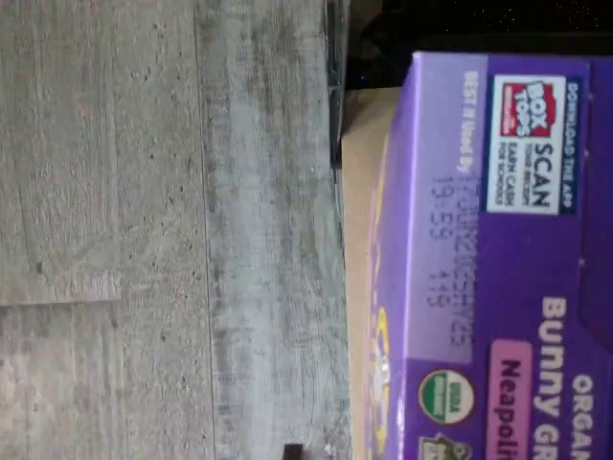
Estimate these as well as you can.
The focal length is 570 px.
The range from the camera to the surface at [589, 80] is 4.1 inches.
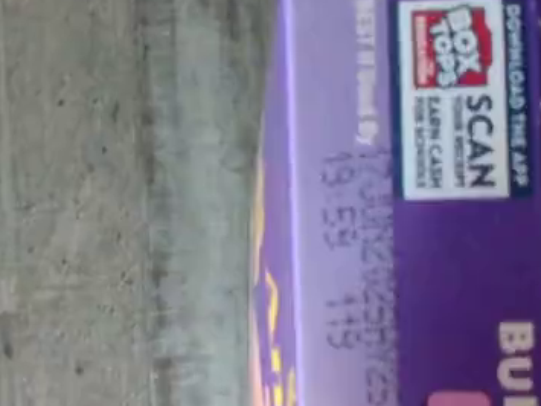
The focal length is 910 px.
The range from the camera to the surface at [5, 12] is 16.0 inches.
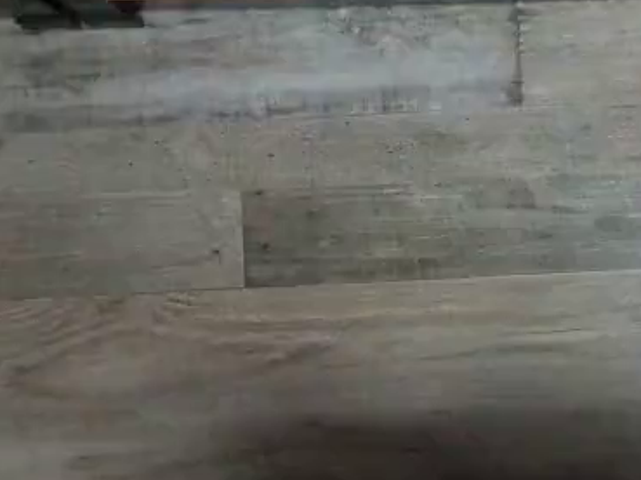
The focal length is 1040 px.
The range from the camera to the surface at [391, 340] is 34.2 inches.
